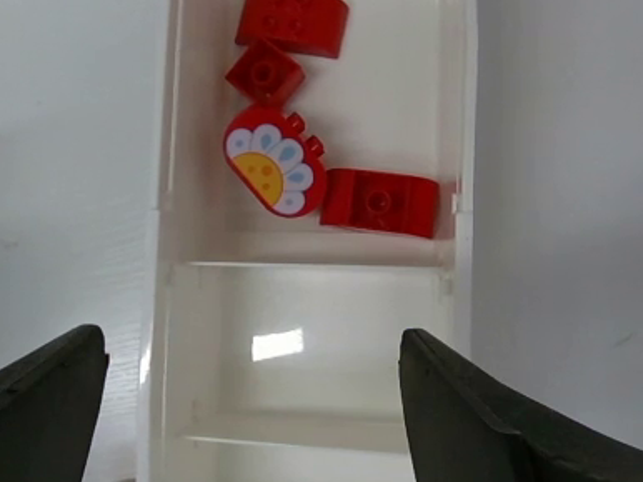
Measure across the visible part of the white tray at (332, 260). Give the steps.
True span ≈ 14.0 cm
Endpoints: (158, 252), (469, 268)
Span in pixels = √((469 − 158)² + (268 − 252)²) = 311 px
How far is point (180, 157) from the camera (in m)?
0.323
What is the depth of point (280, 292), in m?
0.380
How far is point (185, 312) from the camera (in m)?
0.333
